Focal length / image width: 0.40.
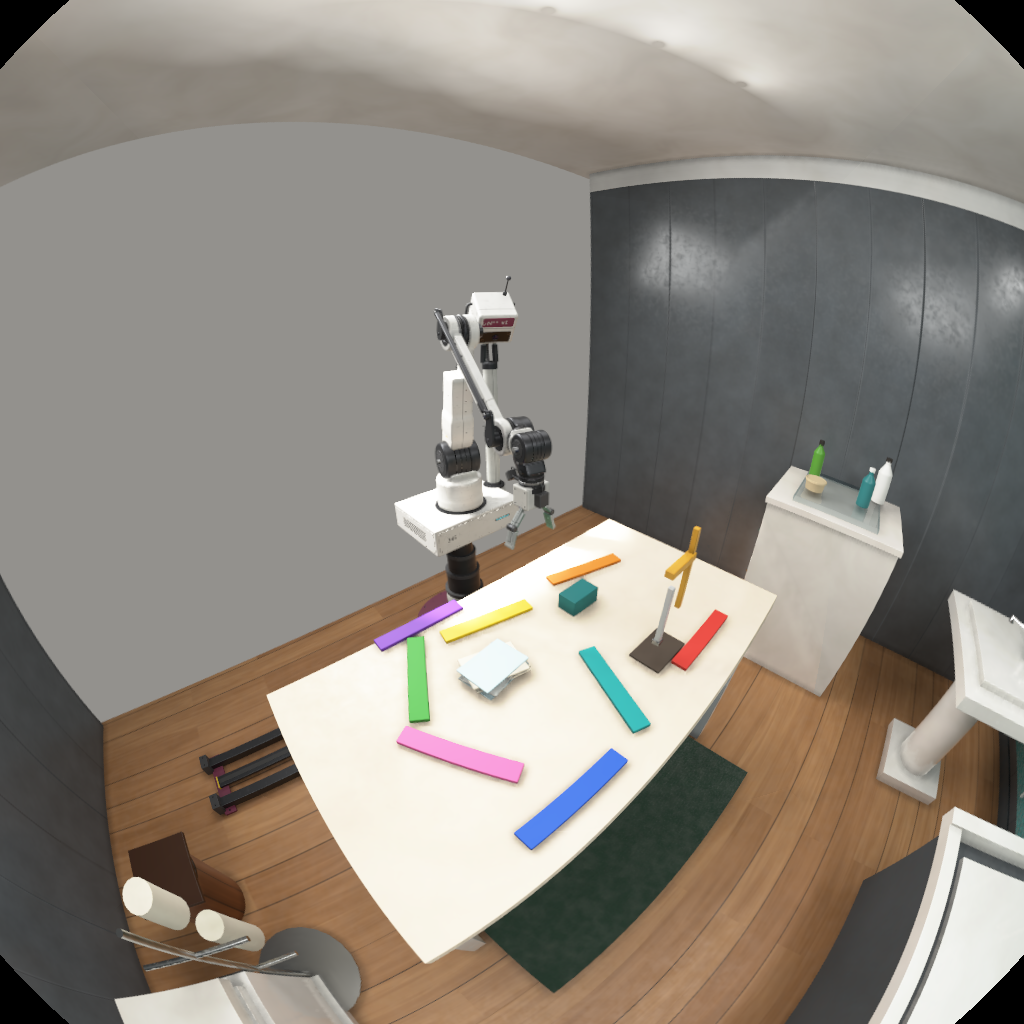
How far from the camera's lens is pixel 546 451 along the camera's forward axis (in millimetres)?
931

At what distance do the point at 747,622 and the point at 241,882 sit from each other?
193.5 cm

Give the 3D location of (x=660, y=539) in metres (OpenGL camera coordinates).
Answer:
(1.073, -0.199, -2.813)

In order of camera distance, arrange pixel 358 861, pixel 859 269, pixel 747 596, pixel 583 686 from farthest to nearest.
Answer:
pixel 859 269, pixel 747 596, pixel 583 686, pixel 358 861

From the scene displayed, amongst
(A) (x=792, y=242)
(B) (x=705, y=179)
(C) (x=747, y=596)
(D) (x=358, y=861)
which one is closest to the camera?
(D) (x=358, y=861)

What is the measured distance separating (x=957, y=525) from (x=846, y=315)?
123.3 cm

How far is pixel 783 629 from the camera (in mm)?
1583

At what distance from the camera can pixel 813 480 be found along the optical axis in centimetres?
146.3

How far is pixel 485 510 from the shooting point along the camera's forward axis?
145.3cm

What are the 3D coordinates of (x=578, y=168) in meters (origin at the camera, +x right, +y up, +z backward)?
(0.443, 2.290, -2.019)

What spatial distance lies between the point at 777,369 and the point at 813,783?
203.6cm

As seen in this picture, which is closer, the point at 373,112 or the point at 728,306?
the point at 373,112

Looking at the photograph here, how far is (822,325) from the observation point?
1.511 m

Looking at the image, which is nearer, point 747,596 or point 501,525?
point 747,596

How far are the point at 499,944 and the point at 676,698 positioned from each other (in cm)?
98.0

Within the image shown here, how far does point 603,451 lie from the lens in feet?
9.715

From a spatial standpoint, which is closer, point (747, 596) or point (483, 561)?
point (747, 596)

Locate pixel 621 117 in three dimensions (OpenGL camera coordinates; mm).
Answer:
(523, 1884, -1246)

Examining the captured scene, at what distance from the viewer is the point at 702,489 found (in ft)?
7.968

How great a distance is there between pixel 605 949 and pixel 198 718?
1.975m

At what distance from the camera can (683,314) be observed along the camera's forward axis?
82.92 inches

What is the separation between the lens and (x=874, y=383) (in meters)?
1.398

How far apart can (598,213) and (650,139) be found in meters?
0.784
